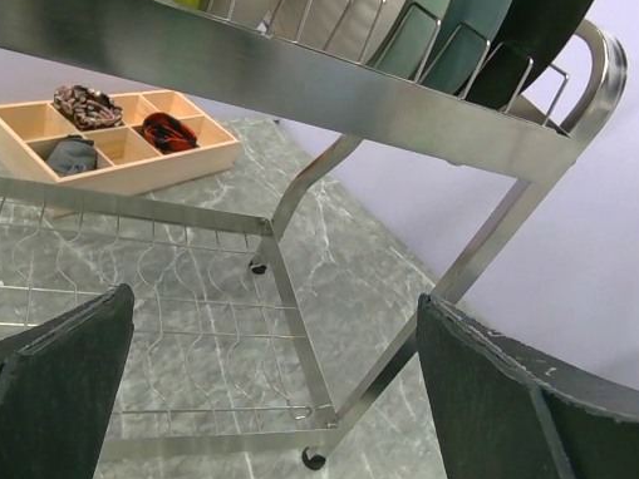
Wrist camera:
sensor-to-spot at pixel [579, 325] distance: 72.9 centimetres
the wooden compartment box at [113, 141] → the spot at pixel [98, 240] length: 16.8 centimetres
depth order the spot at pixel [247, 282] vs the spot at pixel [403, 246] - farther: The spot at pixel [403, 246]
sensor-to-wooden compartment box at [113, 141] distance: 66.1 centimetres
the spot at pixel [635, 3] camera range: 61.6 centimetres
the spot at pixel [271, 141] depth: 94.5 centimetres
